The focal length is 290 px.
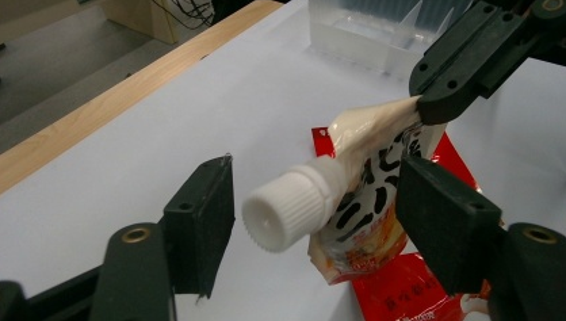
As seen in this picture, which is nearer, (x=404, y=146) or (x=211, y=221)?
(x=211, y=221)

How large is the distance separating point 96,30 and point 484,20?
6.872 feet

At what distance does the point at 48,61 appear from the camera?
151.0 centimetres

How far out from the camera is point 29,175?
342mm

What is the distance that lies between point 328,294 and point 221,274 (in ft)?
0.302

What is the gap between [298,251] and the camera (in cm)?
26.5

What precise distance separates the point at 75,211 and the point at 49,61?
1.671 m

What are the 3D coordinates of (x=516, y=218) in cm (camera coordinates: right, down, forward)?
(22.7, 5.7, 28.2)

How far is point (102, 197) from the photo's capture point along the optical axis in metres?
0.302

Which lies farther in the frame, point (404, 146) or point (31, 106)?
point (31, 106)

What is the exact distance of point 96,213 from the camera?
0.953 ft

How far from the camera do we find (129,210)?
0.292 meters

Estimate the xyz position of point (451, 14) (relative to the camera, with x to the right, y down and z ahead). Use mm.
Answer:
(259, -225, 445)

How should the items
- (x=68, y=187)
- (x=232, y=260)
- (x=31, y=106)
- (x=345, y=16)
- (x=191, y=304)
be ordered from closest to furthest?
(x=191, y=304) → (x=232, y=260) → (x=68, y=187) → (x=345, y=16) → (x=31, y=106)

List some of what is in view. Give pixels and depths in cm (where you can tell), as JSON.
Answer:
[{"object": "red sachet", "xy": [404, 295], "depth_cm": 22.4}, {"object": "ribbed white cap", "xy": [285, 207]}, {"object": "pouch", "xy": [373, 201], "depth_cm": 12.0}]

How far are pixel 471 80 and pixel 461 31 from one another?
0.023 m

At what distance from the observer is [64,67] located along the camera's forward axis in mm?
1482

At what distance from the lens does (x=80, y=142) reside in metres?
0.349
